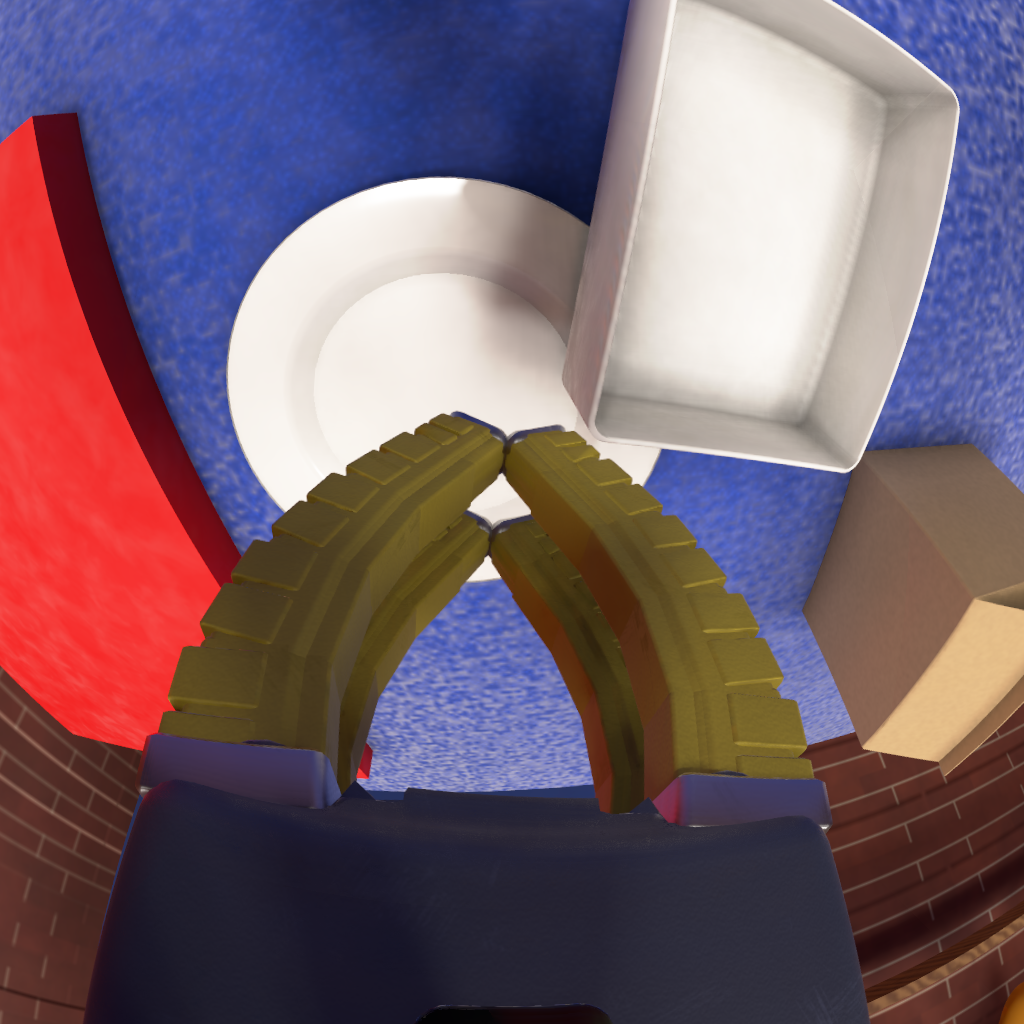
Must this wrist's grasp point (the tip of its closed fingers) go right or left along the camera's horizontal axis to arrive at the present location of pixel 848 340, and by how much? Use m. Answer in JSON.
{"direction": "right", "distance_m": 0.193}

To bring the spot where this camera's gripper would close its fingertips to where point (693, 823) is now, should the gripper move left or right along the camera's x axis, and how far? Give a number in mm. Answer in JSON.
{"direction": "right", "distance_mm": 27}

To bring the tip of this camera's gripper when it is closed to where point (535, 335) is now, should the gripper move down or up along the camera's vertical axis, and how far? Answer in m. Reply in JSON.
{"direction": "up", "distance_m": 0.089}

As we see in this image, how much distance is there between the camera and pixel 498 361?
0.890 ft

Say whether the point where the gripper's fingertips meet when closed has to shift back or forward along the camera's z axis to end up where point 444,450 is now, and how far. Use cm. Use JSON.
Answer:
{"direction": "back", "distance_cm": 3.0}

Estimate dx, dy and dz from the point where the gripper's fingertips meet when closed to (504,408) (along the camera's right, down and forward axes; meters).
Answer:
(0.000, -0.054, 0.143)

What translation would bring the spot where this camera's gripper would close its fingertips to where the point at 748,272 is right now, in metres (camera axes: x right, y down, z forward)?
(0.127, -0.118, 0.075)

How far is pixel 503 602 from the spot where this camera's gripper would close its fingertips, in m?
0.265

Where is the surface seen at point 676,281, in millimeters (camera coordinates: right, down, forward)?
(81, -114, 223)

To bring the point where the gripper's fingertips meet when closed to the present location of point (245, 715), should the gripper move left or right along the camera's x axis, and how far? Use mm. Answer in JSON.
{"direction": "left", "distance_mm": 31}

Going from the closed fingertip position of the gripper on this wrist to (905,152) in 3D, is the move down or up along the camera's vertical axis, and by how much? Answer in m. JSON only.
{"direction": "up", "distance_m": 0.183}

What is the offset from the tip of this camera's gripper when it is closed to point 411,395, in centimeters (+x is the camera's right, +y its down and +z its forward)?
(-5.4, -6.1, 13.6)

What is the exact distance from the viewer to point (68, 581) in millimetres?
338

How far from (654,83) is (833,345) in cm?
18.6

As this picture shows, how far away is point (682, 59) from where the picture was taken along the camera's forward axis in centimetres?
15.7

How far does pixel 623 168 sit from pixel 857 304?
16.0 cm

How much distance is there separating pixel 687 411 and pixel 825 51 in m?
0.216

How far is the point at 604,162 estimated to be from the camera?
18.3 cm

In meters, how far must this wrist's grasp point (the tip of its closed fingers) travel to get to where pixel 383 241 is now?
0.155

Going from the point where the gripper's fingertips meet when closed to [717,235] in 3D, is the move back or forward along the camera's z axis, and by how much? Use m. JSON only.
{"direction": "forward", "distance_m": 0.063}
